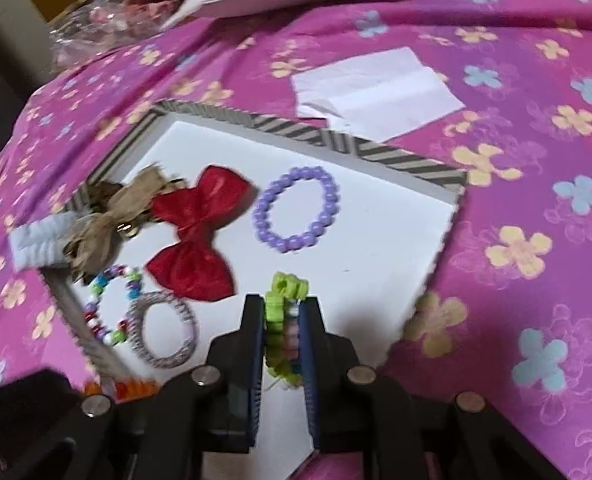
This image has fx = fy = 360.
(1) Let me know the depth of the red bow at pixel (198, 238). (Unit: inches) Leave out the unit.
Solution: 10.1
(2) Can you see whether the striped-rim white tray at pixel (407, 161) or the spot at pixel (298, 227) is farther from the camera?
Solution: spot at pixel (298, 227)
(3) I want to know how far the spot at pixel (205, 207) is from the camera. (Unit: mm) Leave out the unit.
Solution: 268
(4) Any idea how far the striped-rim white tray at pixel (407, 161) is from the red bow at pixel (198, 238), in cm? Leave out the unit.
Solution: 15.7
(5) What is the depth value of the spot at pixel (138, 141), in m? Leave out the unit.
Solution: 0.356
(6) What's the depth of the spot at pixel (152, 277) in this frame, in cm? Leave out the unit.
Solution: 24.4
